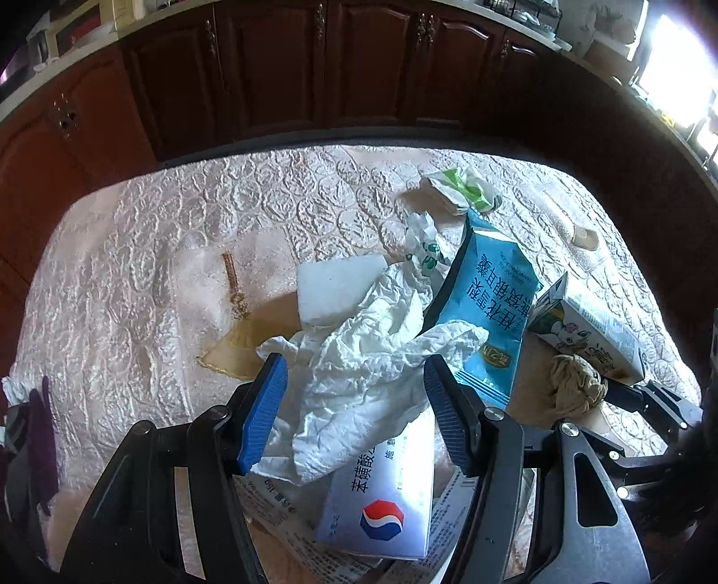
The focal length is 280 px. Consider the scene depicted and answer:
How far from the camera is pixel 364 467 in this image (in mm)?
101

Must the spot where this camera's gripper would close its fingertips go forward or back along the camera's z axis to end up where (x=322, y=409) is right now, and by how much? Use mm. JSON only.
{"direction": "back", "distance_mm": 25}

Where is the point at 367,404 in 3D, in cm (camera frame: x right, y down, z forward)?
(0.5, 4.5, 10.8)

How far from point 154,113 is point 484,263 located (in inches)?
50.45

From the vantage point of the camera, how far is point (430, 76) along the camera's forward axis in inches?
36.51

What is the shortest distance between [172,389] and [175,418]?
20mm

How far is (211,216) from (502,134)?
1.706 metres

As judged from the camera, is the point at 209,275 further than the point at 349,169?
No

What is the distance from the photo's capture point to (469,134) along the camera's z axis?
4.161 ft

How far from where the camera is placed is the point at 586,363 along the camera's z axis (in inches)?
5.73

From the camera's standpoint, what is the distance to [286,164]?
0.260 m

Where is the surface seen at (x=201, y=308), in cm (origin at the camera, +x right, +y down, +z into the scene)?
(-11.2, 1.0, 18.1)

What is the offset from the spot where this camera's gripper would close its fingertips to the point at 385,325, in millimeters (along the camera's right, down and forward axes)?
(15, -20, 4)

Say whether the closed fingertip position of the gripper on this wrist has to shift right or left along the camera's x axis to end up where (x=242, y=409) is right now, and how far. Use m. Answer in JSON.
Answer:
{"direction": "left", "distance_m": 0.035}

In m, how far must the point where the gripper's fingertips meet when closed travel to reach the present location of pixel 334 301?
0.045

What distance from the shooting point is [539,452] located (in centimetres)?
5.9

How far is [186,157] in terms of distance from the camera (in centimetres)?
97.0

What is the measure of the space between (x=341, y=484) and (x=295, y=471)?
1.9 cm

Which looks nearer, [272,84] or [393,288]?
[393,288]

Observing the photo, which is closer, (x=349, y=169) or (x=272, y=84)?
(x=349, y=169)

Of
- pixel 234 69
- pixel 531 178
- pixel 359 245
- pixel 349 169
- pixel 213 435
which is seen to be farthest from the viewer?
pixel 234 69

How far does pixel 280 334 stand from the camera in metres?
0.179

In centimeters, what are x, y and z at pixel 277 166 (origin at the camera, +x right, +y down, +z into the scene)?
(-8.0, -13.2, 25.7)

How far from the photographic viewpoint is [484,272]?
16.2 cm

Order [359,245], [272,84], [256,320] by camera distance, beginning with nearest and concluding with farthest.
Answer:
[256,320], [359,245], [272,84]

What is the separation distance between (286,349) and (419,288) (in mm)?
83

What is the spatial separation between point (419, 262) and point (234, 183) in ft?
0.651
